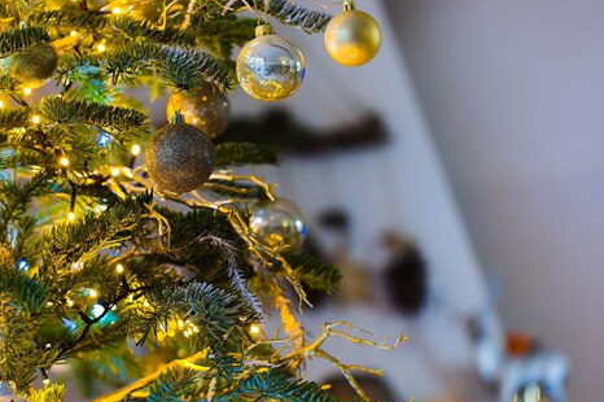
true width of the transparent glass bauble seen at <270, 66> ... 0.06 m.
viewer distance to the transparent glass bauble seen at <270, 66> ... 1.33 m.
